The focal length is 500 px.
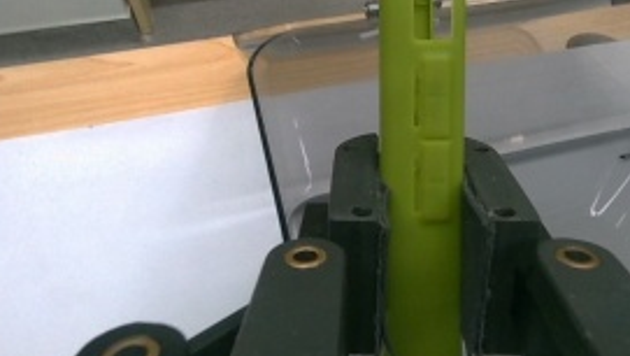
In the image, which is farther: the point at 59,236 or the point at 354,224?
the point at 59,236

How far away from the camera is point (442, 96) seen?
0.087 metres

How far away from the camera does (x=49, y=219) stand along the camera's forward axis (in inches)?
10.08

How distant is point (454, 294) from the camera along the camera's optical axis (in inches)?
3.64

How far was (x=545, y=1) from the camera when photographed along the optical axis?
0.196m

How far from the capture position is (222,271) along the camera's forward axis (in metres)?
0.233

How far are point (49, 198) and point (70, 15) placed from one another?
125.6 cm

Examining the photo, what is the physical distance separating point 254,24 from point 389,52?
1.421m

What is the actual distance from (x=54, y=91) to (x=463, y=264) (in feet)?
1.097

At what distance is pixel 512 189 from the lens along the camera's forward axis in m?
0.085

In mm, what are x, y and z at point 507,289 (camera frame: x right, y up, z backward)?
(31, -18, -79)

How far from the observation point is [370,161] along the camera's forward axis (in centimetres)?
9.8

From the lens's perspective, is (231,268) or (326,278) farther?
(231,268)

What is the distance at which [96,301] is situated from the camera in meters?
0.228

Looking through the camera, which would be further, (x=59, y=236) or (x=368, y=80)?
(x=59, y=236)

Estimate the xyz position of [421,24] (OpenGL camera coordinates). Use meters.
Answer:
(0.019, 0.027, -0.085)

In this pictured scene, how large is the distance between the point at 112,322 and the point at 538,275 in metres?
0.196

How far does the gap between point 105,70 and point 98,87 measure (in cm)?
1.9

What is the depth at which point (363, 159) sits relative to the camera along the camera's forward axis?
10.1 centimetres

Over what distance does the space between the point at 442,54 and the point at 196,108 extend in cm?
26.4

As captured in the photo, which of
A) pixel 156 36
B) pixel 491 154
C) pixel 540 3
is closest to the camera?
pixel 491 154

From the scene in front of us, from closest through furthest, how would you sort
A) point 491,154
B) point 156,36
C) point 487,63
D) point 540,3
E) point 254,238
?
point 491,154
point 540,3
point 487,63
point 254,238
point 156,36

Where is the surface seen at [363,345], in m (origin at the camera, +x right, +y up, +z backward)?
(0.008, -0.027, -0.083)
